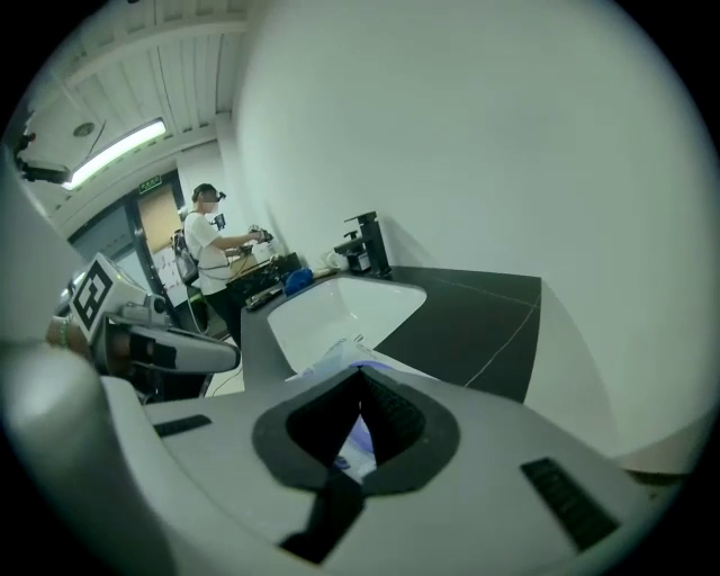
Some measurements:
1. Find the depth of the pack at (x=336, y=363).
(A) 57.9 cm
(B) 11.1 cm
(C) 19.3 cm
(D) 33.4 cm
C
2. Compute the depth of pixel (x=515, y=326) in camera coordinates.
(A) 18.1 cm
(B) 8.8 cm
A
3. Which one is closer to the lens, pixel (x=308, y=237) or pixel (x=455, y=171), in this image?
(A) pixel (x=455, y=171)
(B) pixel (x=308, y=237)
A
4. Of the two, pixel (x=500, y=367) and pixel (x=501, y=227), which is closest to the camera?
(A) pixel (x=501, y=227)
(B) pixel (x=500, y=367)
B
5. Which is closer to where the photo was taken from, pixel (x=451, y=309) or pixel (x=276, y=136)?
(A) pixel (x=451, y=309)
(B) pixel (x=276, y=136)
A
6. How much is the distance from pixel (x=455, y=171) to the pack at (x=336, y=363)?
(A) 117.1 cm
(B) 69.4 cm
(C) 41.1 cm
C
7. Tell me how far it is between pixel (x=276, y=136) and pixel (x=308, y=237).
(A) 36.6 cm
(B) 63.6 cm
B
